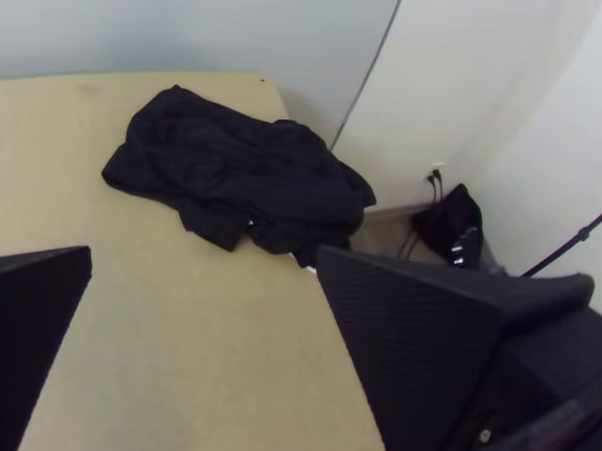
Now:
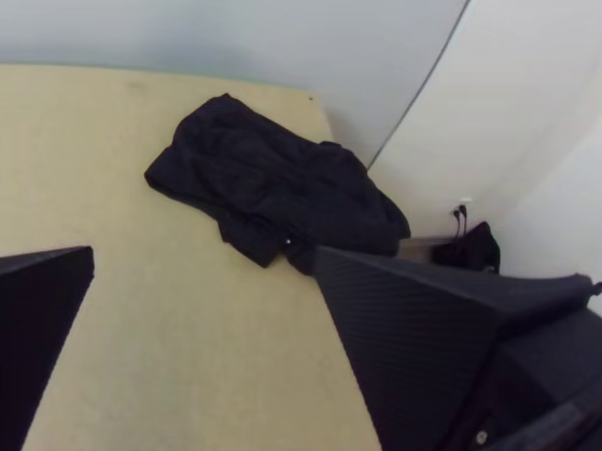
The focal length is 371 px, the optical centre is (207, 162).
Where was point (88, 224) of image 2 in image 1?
[53, 229]
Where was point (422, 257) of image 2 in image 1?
[403, 228]
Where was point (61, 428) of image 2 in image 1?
[51, 436]
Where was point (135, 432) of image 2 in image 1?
[123, 431]
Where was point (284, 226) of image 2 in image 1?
[245, 207]
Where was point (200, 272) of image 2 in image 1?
[167, 264]
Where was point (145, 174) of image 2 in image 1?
[103, 174]
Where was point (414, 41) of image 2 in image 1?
[361, 11]
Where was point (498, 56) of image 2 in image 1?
[450, 17]
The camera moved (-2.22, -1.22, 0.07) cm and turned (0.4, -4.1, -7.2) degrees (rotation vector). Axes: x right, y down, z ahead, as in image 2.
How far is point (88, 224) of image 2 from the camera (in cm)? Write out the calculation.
Match in image 1: (53, 229)
Lens distortion: too large to triangulate
Estimated depth ≈ 41.8 cm
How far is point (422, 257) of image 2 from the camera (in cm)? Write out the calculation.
Match in image 1: (403, 228)
Lens distortion: too large to triangulate
Estimated depth ≈ 142.3 cm
